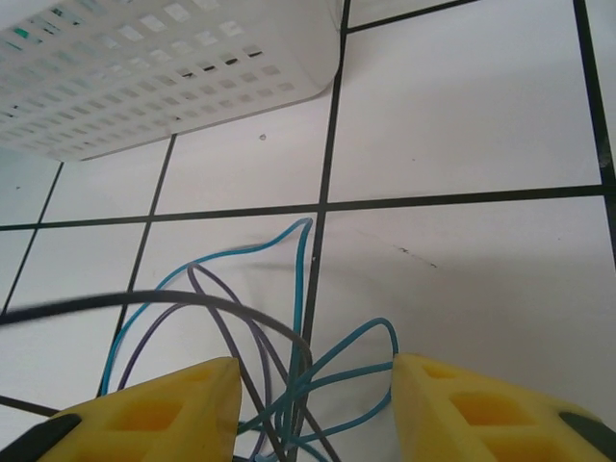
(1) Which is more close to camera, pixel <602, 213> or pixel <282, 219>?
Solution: pixel <602, 213>
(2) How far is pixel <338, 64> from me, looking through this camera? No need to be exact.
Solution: 7 inches
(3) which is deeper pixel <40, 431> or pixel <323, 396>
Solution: pixel <323, 396>
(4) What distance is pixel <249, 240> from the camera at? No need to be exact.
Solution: 7 inches
